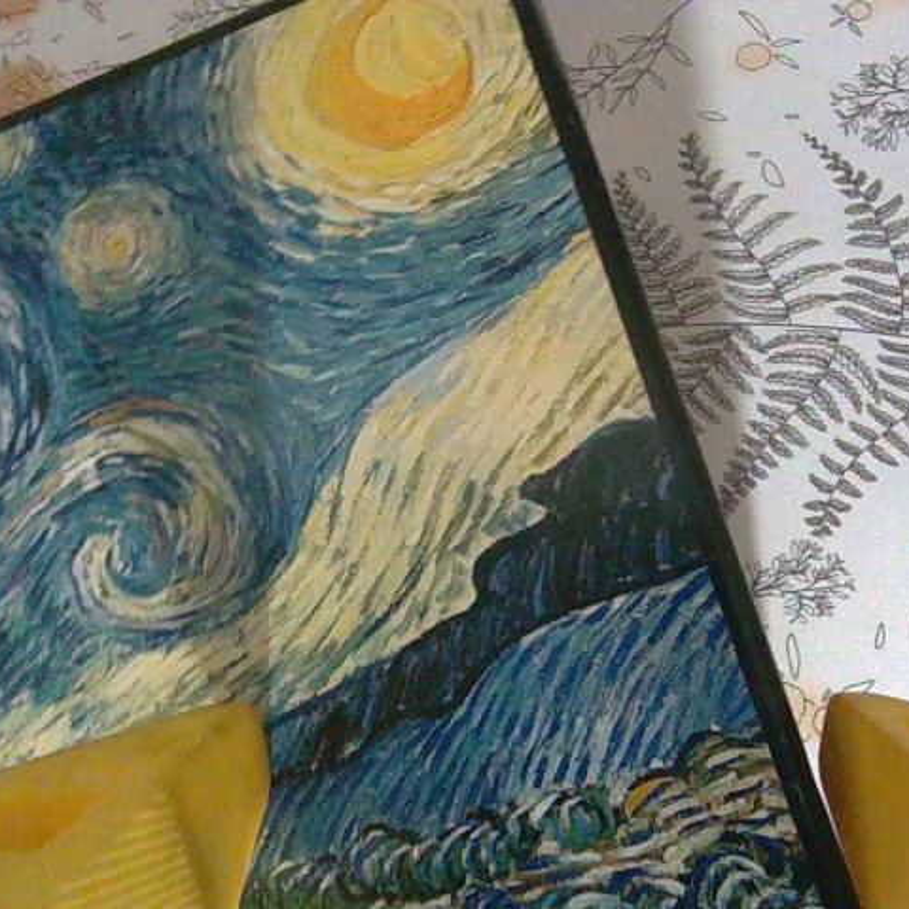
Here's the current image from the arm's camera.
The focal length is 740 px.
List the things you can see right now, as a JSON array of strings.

["dark-edged item with a Starry Night print", "white surface with a fern and leaf pattern", "left yellow gripper finger", "right yellow gripper finger"]

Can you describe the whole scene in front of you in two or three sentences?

A flat-looking item with a dark border, printed with a swirling blue and yellow night sky in the style of The Starry Night, lies at a tilt and fills most of the view. Beneath it is a white surface decorated with dark line drawings of ferns, leaves and small orange fruit or flowers. My two yellow gripper fingers reach in at the bottom left and bottom right.

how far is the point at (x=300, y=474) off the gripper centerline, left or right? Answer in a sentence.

The TCP must translate sideways to align with the point at (x=300, y=474), by 3.2 cm left.

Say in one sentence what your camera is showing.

A dark-edged item printed with Van Gogh's The Starry Night lies on a white surface patterned with plants, with my yellow gripper fingers in the foreground.

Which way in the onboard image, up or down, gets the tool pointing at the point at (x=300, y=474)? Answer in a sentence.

The gripper, to aim squarely at the point at (x=300, y=474), must move in the image up.

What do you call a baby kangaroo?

A joey

